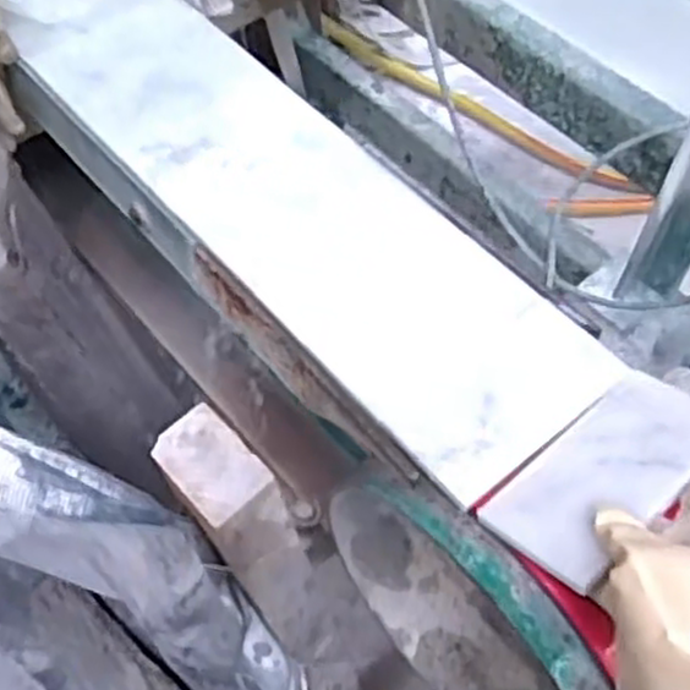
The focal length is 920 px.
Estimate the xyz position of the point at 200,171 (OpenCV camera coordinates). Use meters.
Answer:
(-0.107, -0.128, 0.673)

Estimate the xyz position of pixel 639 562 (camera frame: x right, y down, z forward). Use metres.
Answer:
(0.140, 0.103, 0.450)

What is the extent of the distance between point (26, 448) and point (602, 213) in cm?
121.6

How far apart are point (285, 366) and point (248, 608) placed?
190mm

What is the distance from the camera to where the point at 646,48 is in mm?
1902

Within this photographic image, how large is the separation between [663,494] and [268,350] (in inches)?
10.56

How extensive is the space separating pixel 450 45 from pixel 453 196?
0.264 m

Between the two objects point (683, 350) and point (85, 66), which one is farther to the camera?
point (683, 350)

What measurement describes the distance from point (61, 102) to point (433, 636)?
1.722 ft

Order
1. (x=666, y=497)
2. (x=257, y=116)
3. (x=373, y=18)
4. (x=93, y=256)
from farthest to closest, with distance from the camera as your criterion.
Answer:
1. (x=373, y=18)
2. (x=93, y=256)
3. (x=257, y=116)
4. (x=666, y=497)

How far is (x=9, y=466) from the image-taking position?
66.2cm

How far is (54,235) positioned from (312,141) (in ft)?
1.000

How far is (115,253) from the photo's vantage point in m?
0.995

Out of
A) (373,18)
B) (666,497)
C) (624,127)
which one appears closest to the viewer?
(666,497)

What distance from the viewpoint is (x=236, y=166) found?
678mm

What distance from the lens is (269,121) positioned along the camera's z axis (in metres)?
0.697

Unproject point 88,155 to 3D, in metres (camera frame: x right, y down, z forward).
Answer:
(-0.205, -0.151, 0.725)

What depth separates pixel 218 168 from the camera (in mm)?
676

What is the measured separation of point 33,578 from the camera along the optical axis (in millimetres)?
1132

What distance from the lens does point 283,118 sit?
698mm

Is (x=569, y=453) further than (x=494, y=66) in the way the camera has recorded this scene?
No

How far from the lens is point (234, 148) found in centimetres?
68.3
